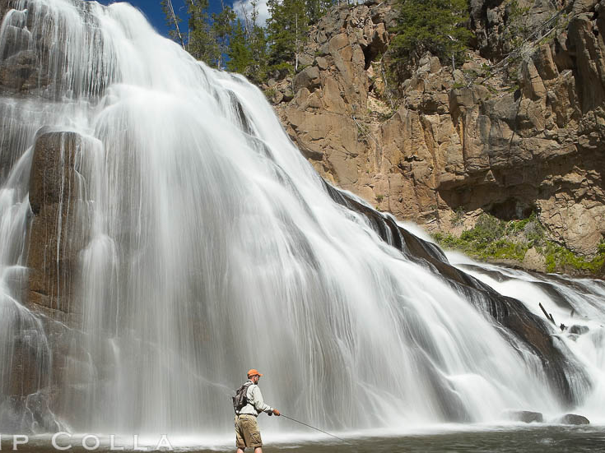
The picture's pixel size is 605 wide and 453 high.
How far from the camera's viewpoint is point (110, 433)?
11.3 metres

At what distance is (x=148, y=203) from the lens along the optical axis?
1436cm

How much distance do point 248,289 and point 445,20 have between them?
24613 mm

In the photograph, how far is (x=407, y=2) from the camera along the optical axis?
34.0 metres

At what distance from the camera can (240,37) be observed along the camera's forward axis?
1874 inches

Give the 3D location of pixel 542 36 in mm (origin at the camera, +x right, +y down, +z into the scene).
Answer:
(11303, -8996, 28077)

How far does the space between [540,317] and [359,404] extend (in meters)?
7.28

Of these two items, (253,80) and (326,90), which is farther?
(253,80)

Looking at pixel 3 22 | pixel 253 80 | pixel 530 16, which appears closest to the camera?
pixel 3 22

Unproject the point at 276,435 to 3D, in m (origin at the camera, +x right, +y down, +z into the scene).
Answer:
(-0.52, 4.24, 11.78)

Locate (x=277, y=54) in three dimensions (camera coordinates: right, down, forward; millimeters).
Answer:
(-1723, -11826, 39972)

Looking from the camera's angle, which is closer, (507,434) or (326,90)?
(507,434)

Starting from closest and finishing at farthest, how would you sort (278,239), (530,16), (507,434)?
(507,434), (278,239), (530,16)

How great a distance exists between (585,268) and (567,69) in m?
8.31

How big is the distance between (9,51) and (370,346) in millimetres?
15266

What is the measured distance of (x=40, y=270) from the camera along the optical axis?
504 inches

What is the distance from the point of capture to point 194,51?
159 ft

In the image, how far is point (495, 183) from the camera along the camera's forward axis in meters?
27.7

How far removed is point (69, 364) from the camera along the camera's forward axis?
11916mm

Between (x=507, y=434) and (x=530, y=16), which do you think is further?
(x=530, y=16)

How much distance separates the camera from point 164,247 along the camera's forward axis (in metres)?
13.7

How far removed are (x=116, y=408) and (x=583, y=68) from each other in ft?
71.1

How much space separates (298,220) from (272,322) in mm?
3996
